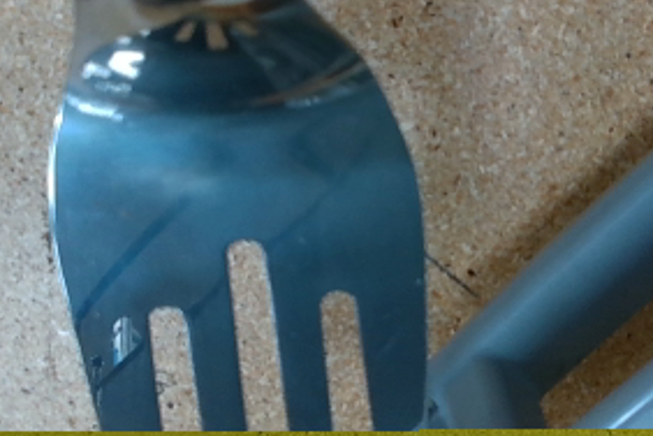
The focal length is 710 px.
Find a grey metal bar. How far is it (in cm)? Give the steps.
Pixel: (633, 242)
Endpoints: (550, 247), (620, 324)
Apparent size = √((620 − 550)² + (324 − 247)²) = 104 px
Real size ≈ 2.1 cm
Distance from the camera = focal length × real size / apparent size = 710 × 2.1 / 104 = 14.3 cm
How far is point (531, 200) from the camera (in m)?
0.163
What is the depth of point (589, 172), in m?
0.160
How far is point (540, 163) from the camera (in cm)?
16.1
